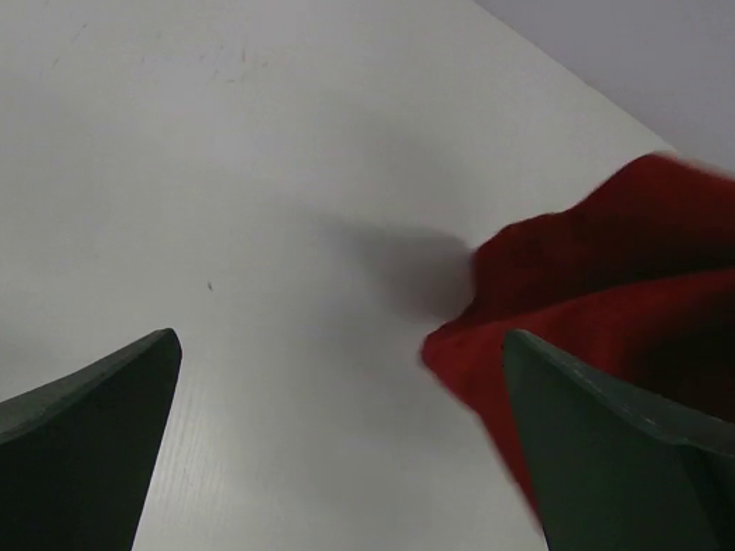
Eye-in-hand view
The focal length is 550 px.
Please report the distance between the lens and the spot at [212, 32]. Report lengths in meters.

0.454 m.

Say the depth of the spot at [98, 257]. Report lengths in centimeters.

37.3 cm.

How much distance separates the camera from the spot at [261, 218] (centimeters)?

44.5 cm.

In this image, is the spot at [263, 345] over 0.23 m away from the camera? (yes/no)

Yes.

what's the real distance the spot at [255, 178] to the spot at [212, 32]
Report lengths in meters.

0.130 m.

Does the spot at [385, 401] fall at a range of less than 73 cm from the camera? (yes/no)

Yes.

